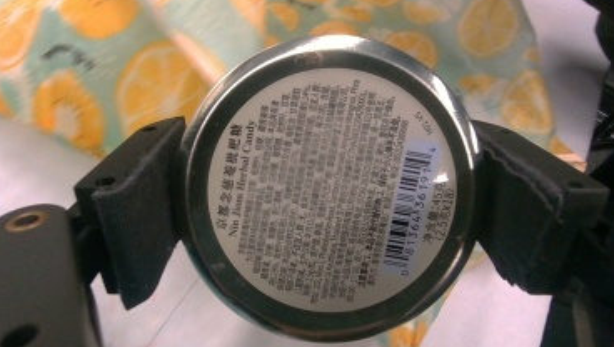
Can you tell how far point (496, 37) is from the camera in centimeters? Tell me briefly. The depth is 29 centimeters.
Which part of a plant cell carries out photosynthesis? The chloroplast
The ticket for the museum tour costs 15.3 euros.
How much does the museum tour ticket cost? 15.3 euros
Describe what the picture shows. A gripper holds a round metal tin with its printed label facing the camera, above a pale surface and a material patterned with citrus fruit.
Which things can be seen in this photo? A round tin with a printed label, a pair of gripper fingers, a fruit-patterned material and a pale surface.
Can you estimate how far the round tin located at (327, 189) is from point (496, 37) in centimeters? Tell me briefly. The distance is about 29 centimeters.
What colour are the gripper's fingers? Black
